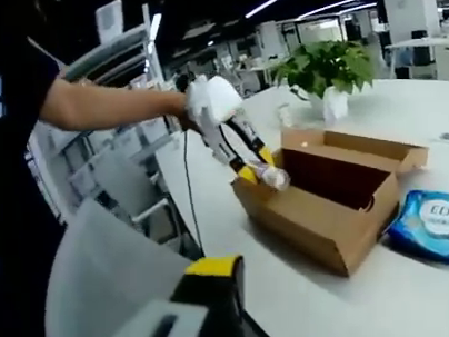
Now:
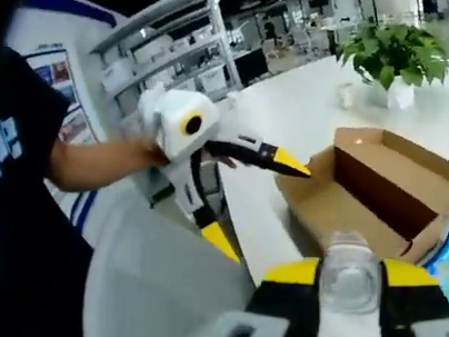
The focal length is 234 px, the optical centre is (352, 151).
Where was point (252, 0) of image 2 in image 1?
[183, 47]
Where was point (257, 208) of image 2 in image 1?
[217, 223]
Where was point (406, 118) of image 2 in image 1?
[343, 122]
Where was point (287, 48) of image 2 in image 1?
hidden
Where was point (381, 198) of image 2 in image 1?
[335, 181]
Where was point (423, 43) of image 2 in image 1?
[350, 54]
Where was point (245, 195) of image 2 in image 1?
[203, 215]
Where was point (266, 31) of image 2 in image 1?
hidden
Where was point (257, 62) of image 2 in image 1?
hidden
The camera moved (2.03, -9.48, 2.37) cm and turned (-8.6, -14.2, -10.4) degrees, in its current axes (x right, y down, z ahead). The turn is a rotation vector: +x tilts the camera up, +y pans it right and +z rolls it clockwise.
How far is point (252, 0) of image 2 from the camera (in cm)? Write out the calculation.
In image 1: (183, 47)
Lens distortion: too large to triangulate
Depth ~ 501.4 cm
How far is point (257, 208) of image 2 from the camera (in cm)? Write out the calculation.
In image 1: (217, 223)
Lens distortion: too large to triangulate
Depth ~ 52.0 cm
